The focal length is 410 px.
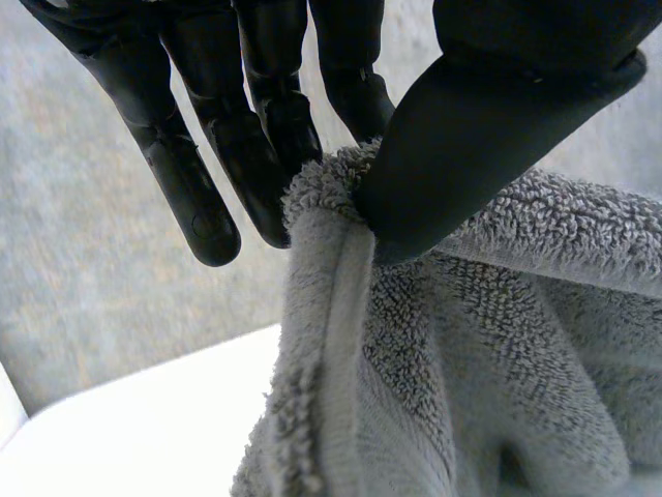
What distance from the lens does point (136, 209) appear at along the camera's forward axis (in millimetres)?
621

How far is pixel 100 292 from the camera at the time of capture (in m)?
0.627

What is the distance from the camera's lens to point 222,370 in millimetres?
585

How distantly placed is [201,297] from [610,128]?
2.921ft

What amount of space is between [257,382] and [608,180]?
2.758ft

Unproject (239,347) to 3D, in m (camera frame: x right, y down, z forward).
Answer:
(-0.149, 0.154, 0.656)

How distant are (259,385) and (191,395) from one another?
97 millimetres

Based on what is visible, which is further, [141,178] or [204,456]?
[141,178]

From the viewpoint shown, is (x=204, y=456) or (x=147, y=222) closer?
(x=204, y=456)

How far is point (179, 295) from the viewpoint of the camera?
0.660 metres

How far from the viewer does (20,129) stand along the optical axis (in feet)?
1.841

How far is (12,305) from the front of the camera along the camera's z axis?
0.596 m

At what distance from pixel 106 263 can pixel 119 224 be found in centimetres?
6.5

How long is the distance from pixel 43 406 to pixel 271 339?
0.364 m

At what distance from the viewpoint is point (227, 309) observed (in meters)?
0.685

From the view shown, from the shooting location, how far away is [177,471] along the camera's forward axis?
392 mm

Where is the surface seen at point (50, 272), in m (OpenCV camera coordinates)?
(-0.422, 0.031, 0.603)

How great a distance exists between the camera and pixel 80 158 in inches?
23.16

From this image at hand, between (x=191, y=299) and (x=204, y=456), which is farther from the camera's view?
(x=191, y=299)

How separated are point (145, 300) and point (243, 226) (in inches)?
7.72

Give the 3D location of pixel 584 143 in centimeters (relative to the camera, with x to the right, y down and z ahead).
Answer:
(52.5, -22.6, 83.6)
